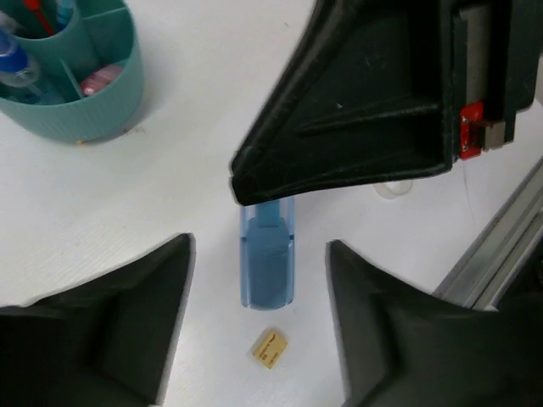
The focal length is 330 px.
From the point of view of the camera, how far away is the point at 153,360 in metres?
0.104

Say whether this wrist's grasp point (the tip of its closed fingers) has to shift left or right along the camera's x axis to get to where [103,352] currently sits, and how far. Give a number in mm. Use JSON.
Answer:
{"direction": "left", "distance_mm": 32}

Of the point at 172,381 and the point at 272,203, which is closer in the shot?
the point at 272,203

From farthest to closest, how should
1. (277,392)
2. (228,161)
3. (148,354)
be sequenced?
1. (228,161)
2. (277,392)
3. (148,354)

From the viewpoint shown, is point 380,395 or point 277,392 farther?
point 277,392

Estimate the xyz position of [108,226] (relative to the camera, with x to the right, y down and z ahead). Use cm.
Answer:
(-17.1, 2.1, 34.7)

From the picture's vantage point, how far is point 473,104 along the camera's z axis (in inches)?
4.32

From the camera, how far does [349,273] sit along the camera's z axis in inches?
4.10

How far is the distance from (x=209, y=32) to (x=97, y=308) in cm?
44.0

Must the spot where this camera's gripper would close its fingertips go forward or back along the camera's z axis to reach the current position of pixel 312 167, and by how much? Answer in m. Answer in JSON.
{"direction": "back", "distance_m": 0.022}

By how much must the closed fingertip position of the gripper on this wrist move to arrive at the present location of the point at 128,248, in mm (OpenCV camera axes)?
(-143, 27, 197)

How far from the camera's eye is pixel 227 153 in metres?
0.398

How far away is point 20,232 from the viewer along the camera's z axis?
12.84 inches

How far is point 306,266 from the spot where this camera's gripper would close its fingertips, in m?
0.248

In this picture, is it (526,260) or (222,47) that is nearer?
(222,47)

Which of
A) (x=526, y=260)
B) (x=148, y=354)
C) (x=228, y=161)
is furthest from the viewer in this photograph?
(x=526, y=260)

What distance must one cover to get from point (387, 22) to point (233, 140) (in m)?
0.311

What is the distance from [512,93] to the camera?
0.339 ft

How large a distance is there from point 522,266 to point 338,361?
298 millimetres

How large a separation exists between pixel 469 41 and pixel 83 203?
1.177 ft

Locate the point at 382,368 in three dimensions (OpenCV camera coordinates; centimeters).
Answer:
(2.5, 3.7, 7.5)

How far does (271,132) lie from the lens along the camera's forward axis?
120 millimetres

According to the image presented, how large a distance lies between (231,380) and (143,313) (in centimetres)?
28.5

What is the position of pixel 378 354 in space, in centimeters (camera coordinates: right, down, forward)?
(2.5, 3.4, 7.7)

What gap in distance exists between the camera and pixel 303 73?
110 mm

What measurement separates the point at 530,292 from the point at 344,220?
28.3 centimetres

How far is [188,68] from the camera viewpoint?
16.26 inches
